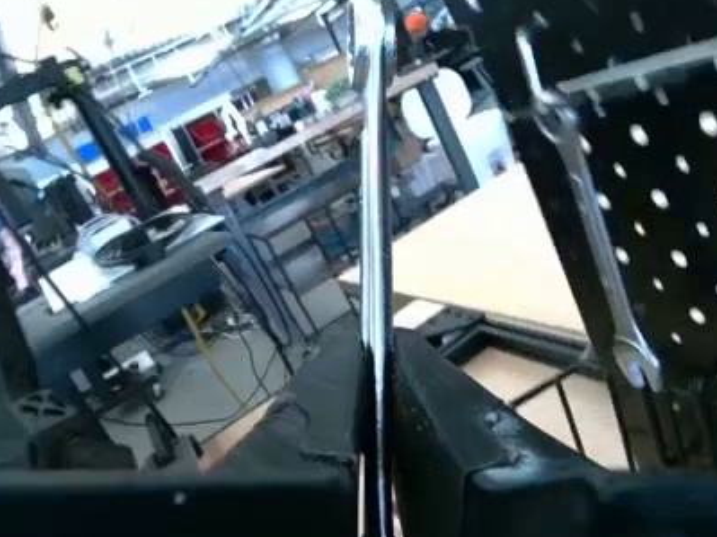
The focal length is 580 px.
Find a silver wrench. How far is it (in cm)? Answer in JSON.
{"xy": [556, 119], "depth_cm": 23.2}
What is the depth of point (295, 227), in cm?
297.8
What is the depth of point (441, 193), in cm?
315.5
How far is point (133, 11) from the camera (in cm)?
382.6
